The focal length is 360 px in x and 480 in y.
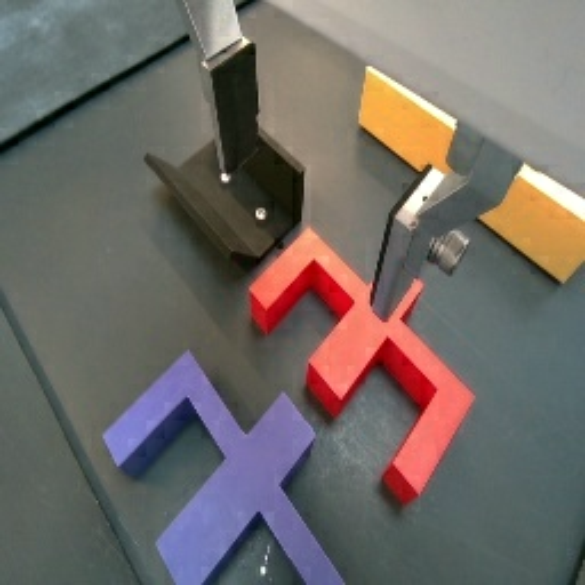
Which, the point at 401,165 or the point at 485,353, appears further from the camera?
the point at 401,165

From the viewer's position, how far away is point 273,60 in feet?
1.48

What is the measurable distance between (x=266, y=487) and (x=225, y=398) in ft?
0.23

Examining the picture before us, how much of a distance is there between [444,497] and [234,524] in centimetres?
14.3

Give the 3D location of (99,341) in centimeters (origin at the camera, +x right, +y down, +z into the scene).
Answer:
(-15.0, 3.0, 28.5)

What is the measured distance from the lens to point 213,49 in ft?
0.50

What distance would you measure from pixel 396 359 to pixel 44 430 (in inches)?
9.79

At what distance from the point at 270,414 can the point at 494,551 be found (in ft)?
0.52

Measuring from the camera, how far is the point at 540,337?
294 mm

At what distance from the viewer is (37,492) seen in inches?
8.36

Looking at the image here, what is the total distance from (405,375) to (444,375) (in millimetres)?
28

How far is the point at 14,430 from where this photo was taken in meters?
0.23

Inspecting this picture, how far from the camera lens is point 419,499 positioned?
0.24 meters

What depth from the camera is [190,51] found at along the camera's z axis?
457 mm

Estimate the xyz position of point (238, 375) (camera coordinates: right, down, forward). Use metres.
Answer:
(-0.036, 0.049, 0.275)

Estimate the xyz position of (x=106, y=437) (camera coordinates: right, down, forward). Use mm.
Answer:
(-114, 69, 225)

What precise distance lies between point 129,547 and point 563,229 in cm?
37.1

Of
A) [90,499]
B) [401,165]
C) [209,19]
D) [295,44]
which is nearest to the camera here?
[209,19]

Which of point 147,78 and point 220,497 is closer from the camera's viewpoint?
point 220,497

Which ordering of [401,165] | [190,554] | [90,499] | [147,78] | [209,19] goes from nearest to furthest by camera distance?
[209,19] → [190,554] → [90,499] → [401,165] → [147,78]

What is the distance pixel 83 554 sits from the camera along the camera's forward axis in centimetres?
20.4

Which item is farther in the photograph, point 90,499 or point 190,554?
point 90,499

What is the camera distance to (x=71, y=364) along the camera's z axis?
27.6 cm
